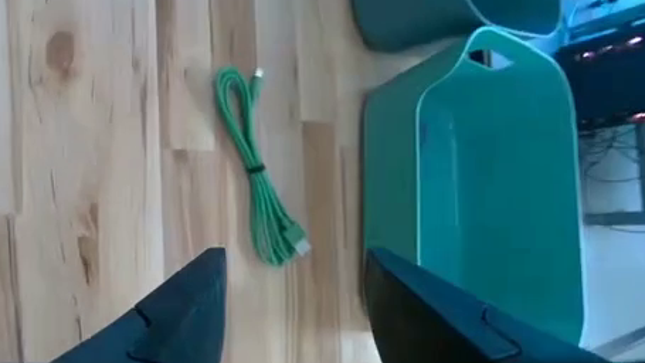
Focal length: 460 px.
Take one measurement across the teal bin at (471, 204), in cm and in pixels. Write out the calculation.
True span ≈ 20.8 cm
Edge pixels: (365, 191), (578, 183)
Span in pixels = √((578 − 365)² + (191 − 183)²) = 213 px
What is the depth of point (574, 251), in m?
0.429
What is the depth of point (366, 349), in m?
0.432
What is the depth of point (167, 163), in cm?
33.1
